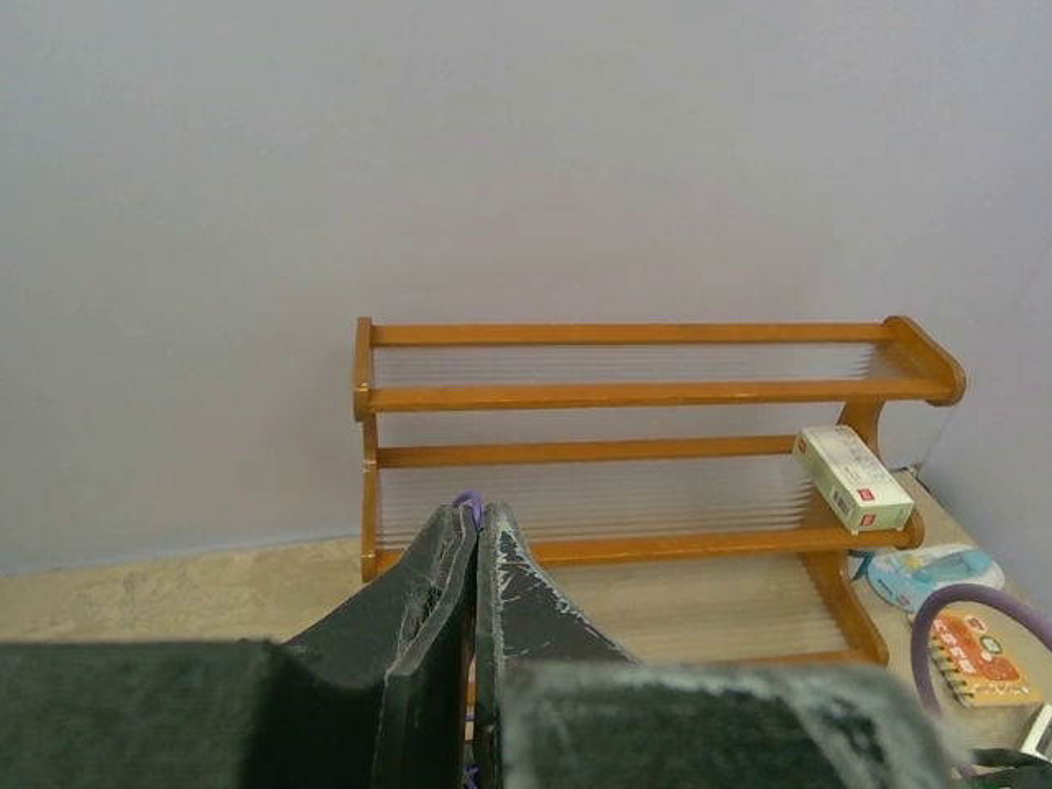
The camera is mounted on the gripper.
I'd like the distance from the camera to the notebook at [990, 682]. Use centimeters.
68.4 centimeters
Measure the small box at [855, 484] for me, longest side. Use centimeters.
11.7 centimeters
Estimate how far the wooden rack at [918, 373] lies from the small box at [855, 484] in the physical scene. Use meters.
0.109 meters
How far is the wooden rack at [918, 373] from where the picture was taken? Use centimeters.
60.6 centimeters
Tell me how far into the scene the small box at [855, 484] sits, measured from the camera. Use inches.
24.8 inches
